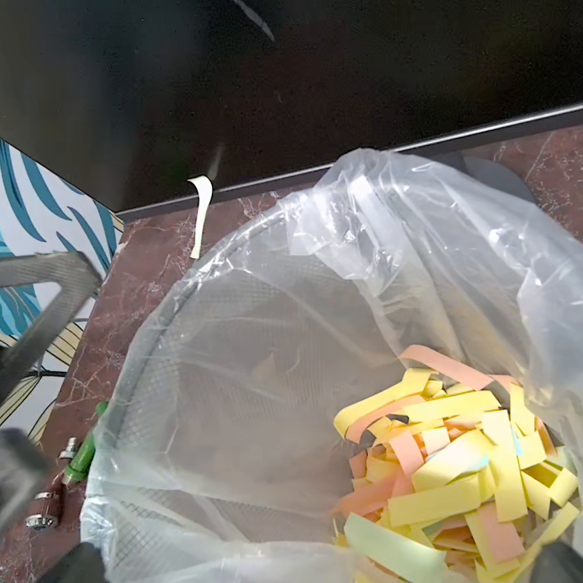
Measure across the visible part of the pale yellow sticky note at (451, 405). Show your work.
Real span ≈ 7.3 cm
Endpoints: (404, 414), (494, 398)
Span in the image = √((494 − 404)² + (414 − 398)²) = 91 px
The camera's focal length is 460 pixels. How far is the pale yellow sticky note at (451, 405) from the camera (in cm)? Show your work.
Distance = focal length × real span / span in the image = 460 × 7.3 / 91 = 36.9 cm
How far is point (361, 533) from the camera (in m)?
0.289
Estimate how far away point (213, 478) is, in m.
0.270
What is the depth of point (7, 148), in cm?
73.0
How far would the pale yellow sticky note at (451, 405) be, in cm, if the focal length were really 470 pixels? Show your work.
Distance = focal length × real span / span in the image = 470 × 7.3 / 91 = 37.7 cm
